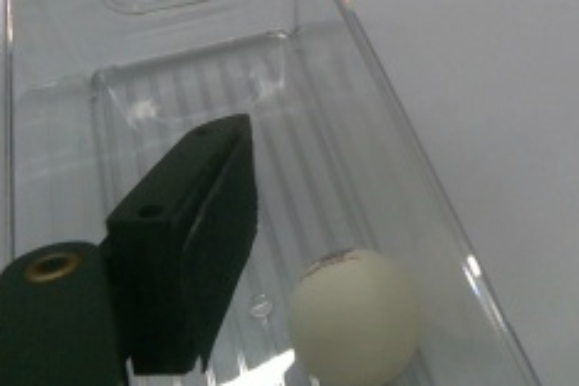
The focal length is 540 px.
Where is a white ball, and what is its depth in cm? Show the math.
Position in the image: (342, 320)
Opposite edges: (290, 320), (419, 320)
Span in pixels = 419 - 290 = 129 px
Actual span ≈ 3.7 cm
Depth = focal length × actual span / span in pixels = 540 × 3.7 / 129 = 15.5 cm
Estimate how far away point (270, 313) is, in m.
0.187
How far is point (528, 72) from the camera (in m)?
0.254
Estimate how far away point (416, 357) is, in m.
0.179
